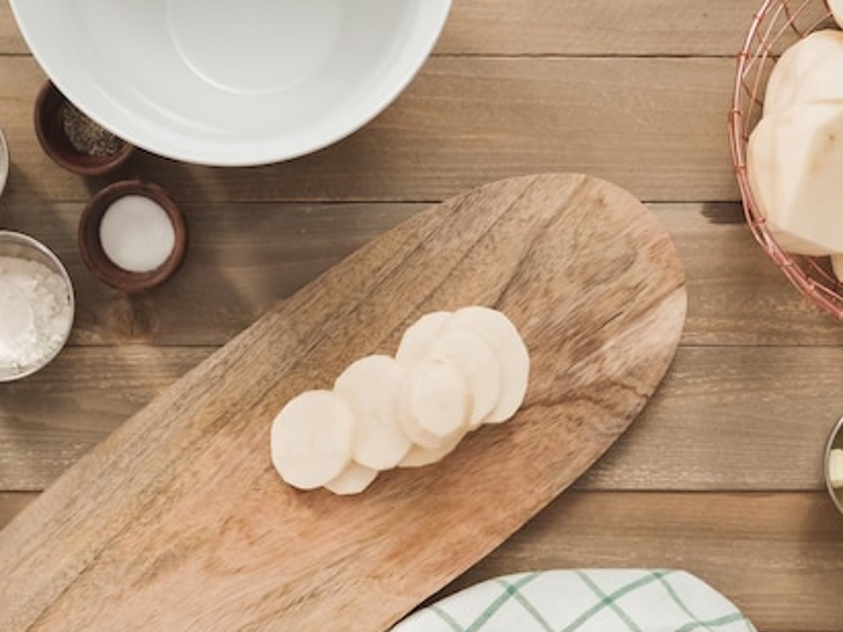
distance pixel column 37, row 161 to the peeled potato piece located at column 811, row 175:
14.5 inches
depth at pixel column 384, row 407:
33.6 inches
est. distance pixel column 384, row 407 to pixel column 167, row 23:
8.0 inches
